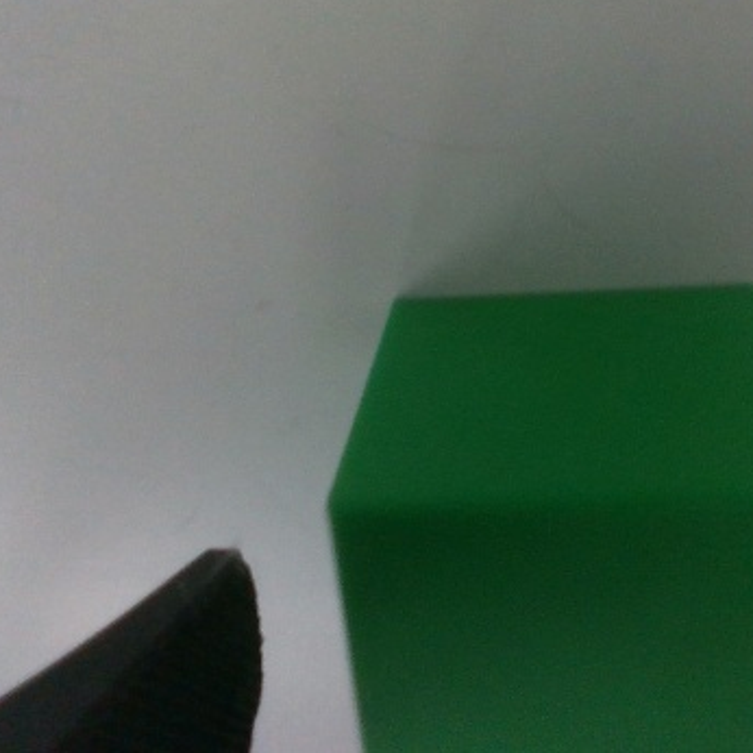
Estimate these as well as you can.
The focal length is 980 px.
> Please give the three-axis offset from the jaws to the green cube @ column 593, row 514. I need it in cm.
Right: 0.2 centimetres; up: 2.6 centimetres; back: 1.9 centimetres
